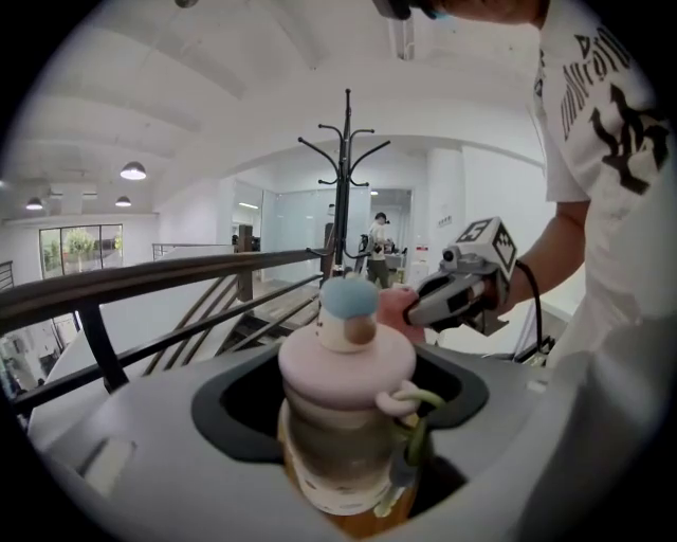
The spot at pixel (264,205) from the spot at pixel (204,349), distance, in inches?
132.6
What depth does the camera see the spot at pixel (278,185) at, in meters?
3.730
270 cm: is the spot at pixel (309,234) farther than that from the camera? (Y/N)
Y.
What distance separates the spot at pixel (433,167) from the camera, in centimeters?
225.0
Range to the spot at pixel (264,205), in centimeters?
363.3
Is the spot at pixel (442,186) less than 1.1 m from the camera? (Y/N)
N.
